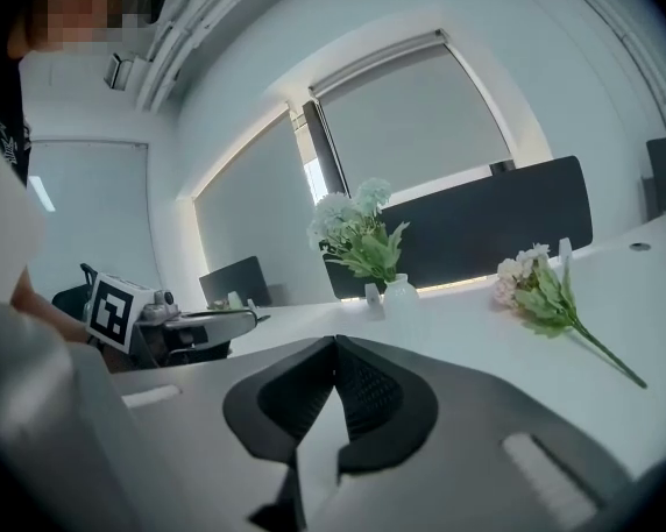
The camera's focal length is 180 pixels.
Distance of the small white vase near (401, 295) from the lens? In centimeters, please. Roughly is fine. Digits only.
26
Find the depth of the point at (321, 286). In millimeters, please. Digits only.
832
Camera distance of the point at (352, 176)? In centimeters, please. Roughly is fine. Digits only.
69
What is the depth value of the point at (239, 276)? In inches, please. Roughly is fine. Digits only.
33
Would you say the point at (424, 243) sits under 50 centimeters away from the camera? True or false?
true
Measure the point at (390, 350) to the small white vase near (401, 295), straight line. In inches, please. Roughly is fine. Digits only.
7
